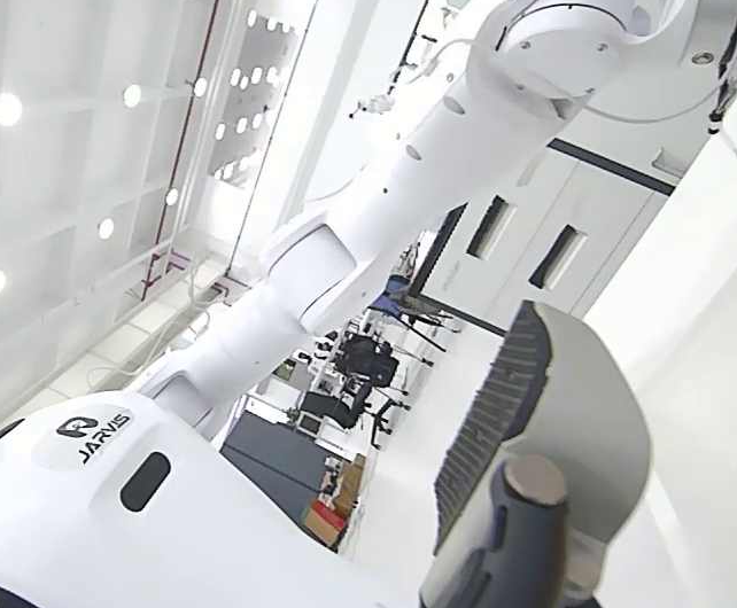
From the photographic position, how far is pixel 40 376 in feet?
19.508

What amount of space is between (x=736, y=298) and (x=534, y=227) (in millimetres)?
697

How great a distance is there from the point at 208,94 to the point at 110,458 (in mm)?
6895

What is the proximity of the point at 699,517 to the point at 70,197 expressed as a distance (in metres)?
5.968

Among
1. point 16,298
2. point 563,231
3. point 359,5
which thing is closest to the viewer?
point 563,231

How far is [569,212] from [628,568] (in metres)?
0.669

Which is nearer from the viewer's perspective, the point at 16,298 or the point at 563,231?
the point at 563,231

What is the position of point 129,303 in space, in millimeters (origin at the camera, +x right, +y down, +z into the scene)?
(-3209, -3, 6879)

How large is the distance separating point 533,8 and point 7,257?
5.730 metres

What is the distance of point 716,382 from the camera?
1.464 ft

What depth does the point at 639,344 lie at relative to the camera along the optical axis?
714 millimetres

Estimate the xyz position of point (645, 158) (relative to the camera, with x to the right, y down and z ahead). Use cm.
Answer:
(44.5, -23.7, 101.4)

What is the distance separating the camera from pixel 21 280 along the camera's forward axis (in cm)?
510.2

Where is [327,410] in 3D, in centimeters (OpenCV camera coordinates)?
(-40.1, 93.4, 482.7)

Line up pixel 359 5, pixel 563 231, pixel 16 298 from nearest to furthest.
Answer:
pixel 563 231 → pixel 16 298 → pixel 359 5

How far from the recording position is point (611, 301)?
851 mm

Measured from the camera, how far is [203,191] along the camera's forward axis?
22.827ft

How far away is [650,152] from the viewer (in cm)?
100.9

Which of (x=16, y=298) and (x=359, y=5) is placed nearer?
(x=16, y=298)

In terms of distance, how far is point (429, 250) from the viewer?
1140 mm

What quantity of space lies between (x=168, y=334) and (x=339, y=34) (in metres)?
4.166

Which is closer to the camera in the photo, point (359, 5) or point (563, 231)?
point (563, 231)

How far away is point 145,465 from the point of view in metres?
0.445
